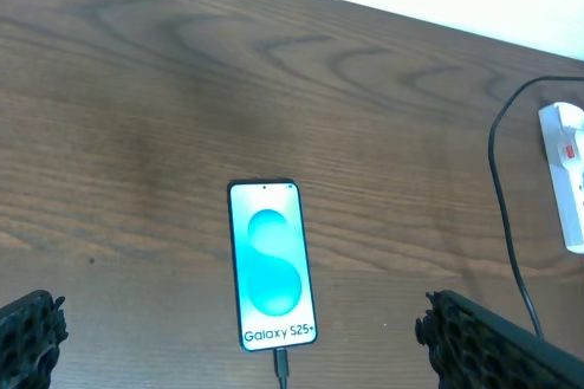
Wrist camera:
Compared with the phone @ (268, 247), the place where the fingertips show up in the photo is lower.
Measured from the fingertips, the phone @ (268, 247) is 283 mm away.
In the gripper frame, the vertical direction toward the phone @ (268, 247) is down.
